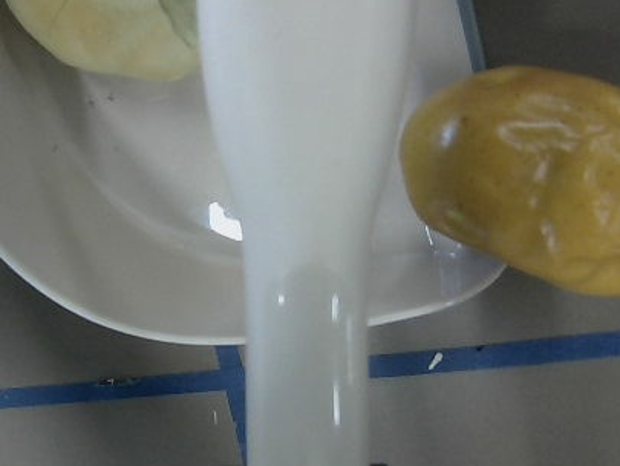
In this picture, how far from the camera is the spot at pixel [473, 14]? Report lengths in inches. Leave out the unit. 9.3
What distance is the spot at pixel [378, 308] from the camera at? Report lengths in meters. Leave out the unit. 0.246
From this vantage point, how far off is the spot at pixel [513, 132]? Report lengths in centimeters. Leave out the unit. 19.7
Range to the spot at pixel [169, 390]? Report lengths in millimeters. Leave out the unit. 299
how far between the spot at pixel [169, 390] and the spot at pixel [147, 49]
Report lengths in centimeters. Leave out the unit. 14.4
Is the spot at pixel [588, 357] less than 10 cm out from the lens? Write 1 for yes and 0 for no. 0
